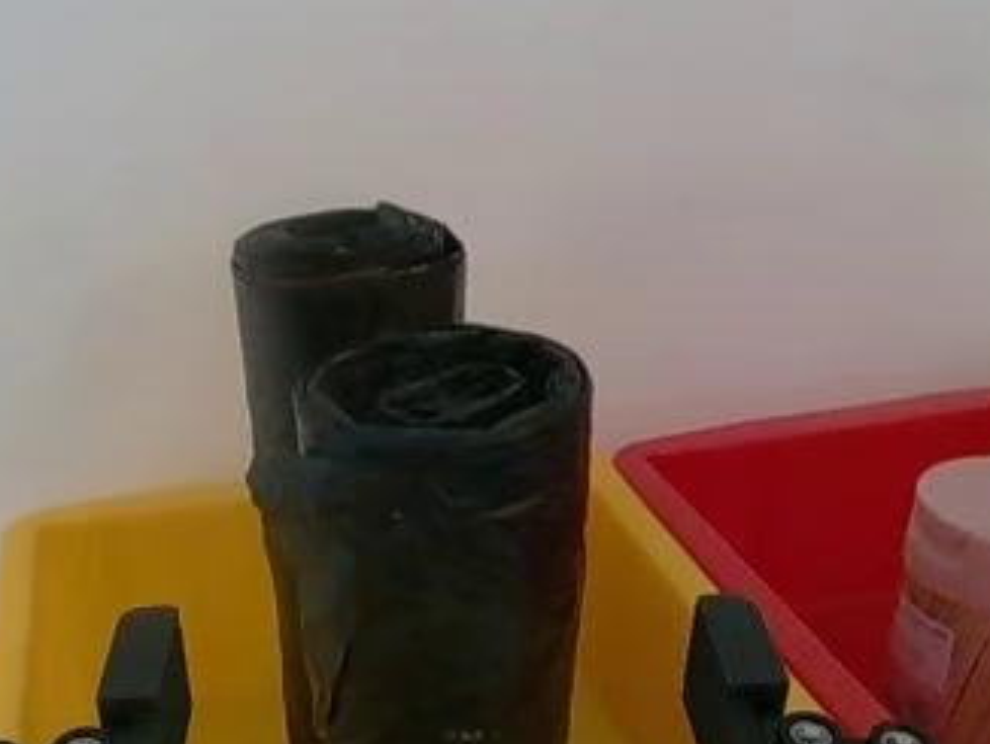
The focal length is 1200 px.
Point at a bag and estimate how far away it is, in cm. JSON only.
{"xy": [441, 545], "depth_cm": 17.1}
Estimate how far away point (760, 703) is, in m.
0.158
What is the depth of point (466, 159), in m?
0.355
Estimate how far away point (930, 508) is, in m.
0.303
